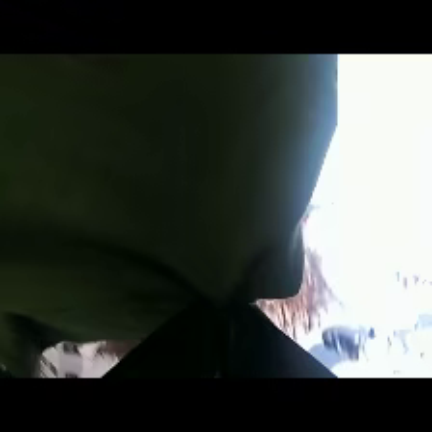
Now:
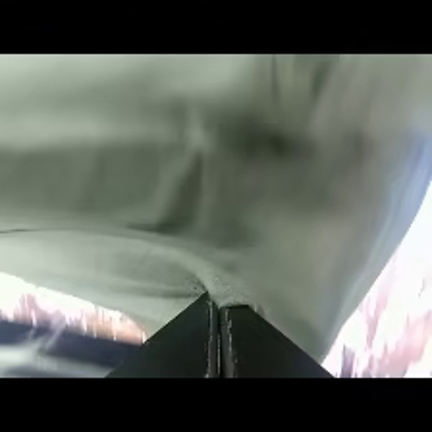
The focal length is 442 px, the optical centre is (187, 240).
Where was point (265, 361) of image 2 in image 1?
on the gripper
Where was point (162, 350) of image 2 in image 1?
on the gripper
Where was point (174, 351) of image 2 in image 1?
on the gripper
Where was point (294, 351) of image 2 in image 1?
on the gripper
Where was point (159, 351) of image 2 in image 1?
on the gripper
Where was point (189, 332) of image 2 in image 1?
on the gripper
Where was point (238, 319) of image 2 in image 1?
on the gripper
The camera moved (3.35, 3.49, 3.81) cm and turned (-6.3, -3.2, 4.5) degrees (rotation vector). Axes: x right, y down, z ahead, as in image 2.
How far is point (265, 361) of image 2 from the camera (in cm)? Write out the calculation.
In image 1: it moves with the camera, so can't triangulate
Depth ≈ 10.9 cm
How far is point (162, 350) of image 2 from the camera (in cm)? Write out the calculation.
In image 1: it moves with the camera, so can't triangulate
Depth ≈ 11.5 cm
